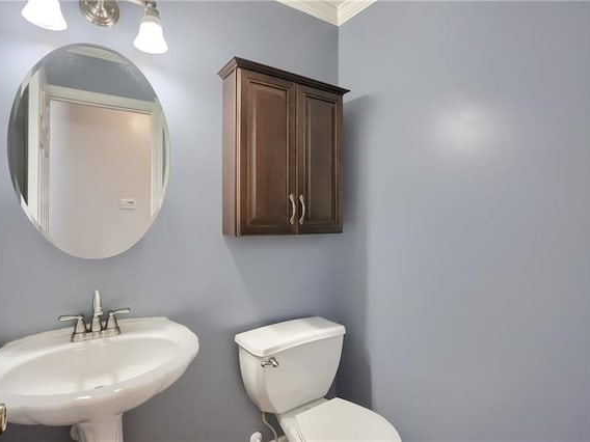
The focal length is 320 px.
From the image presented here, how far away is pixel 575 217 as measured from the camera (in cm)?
107

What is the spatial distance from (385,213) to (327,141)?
0.46 metres

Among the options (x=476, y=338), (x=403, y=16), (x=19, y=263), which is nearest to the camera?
(x=19, y=263)

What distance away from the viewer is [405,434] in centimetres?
153

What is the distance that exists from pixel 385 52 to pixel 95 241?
1.59 meters

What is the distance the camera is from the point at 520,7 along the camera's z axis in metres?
1.18

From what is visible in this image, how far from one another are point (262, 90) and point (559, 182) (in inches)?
45.6

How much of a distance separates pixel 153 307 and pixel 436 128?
143 centimetres

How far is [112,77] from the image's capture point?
4.07 feet

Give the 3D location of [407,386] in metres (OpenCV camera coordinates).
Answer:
(0.53, 0.78, 1.53)

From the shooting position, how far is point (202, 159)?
1432 mm

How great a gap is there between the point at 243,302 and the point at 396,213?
33.9 inches

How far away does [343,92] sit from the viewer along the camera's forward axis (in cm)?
167

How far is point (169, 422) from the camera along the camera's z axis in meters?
1.35

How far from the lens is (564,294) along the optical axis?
1.09 metres

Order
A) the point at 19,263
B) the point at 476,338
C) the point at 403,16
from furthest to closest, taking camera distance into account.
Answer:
the point at 403,16 > the point at 476,338 > the point at 19,263

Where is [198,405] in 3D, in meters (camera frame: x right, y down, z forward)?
(-0.43, 0.82, 1.43)

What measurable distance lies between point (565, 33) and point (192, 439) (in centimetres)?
210

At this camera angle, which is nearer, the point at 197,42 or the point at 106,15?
the point at 106,15

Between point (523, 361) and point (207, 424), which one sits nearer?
point (523, 361)

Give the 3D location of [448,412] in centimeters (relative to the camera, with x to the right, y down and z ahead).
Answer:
(64, 81, 138)

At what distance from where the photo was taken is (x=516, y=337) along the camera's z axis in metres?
1.19
